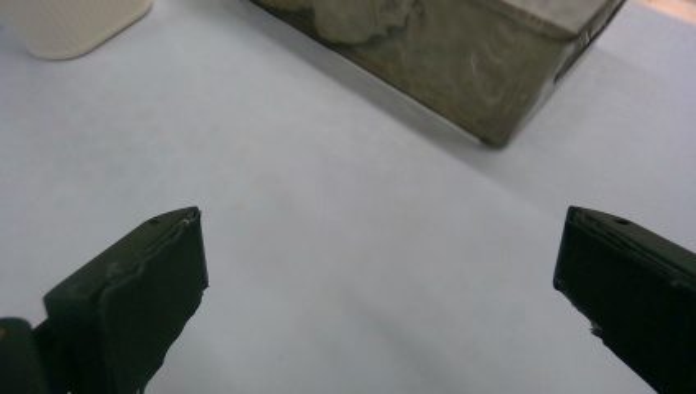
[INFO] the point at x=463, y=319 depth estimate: 165 mm
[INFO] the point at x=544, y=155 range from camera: 216 mm
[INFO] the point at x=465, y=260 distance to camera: 180 mm
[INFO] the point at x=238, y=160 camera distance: 210 mm
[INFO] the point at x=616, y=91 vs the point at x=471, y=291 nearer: The point at x=471, y=291
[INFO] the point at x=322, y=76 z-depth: 248 mm
